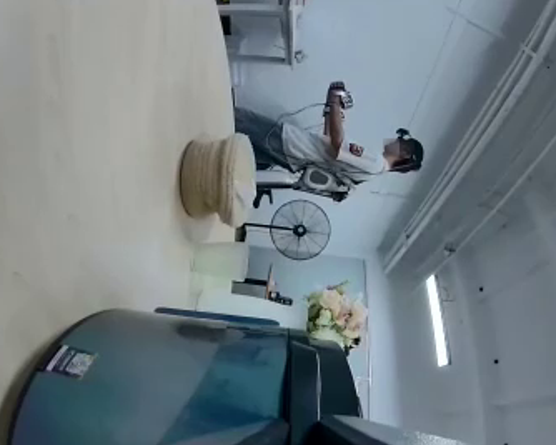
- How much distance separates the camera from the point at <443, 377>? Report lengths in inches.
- ~115.1 inches
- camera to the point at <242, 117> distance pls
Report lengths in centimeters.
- ~160.9 centimeters
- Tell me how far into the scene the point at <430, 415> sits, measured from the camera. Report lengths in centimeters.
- ~269.0 centimeters
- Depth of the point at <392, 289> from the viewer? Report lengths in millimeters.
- ~4166 millimeters
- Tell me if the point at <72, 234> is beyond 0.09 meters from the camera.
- Yes
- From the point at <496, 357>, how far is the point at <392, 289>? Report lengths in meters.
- ~2.132 meters
